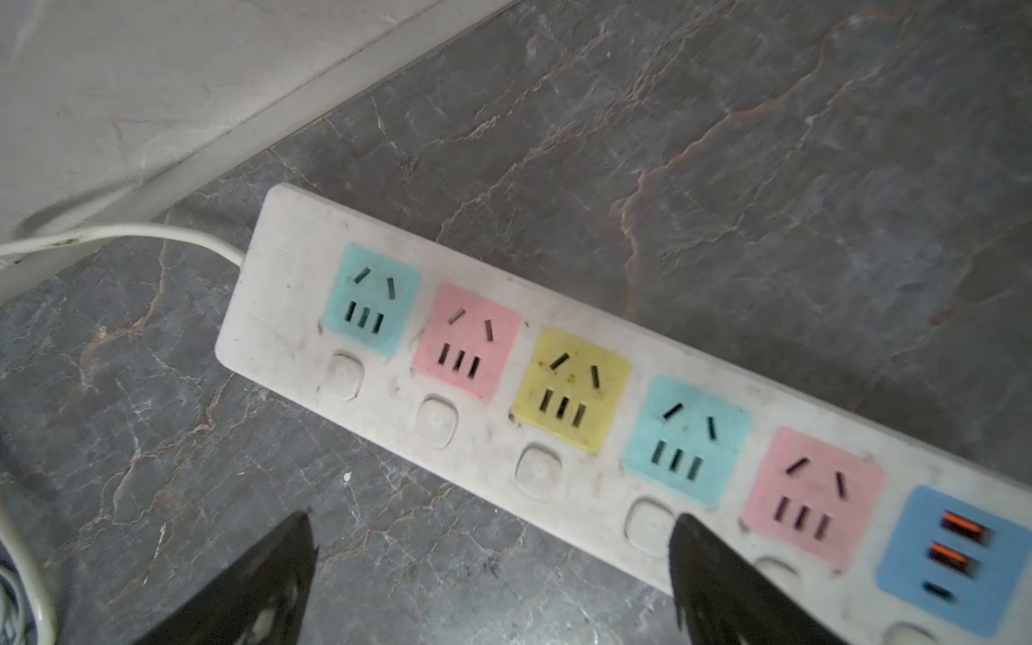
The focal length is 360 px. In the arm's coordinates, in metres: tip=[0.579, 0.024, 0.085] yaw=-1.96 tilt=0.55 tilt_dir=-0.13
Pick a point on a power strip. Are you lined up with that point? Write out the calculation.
Power strip: pixel (491, 413)
Where the gripper would land: (516, 473)
Gap right in the picture ≈ -0.010 m
Gap up in the picture ≈ 0.021 m
Picture right, in the arm's axes = (cos(yaw), sin(yaw)) = (cos(-1.96), sin(-1.96)) = (-0.379, -0.925)
Picture up, in the arm's axes = (-sin(yaw), cos(yaw)) = (0.925, -0.379)
Move = gap right × picture right + gap up × picture up = -0.010 × (-0.379, -0.925) + 0.021 × (0.925, -0.379) = (0.023, 0.001) m
Goal = tip + move = (0.579, 0.024) + (0.023, 0.001) = (0.602, 0.025) m
Distance to move = √(0.023² + 0.001²) = 0.023 m
Lined up (within 0.02 m)? 0.023 ≥ 0.02, so no
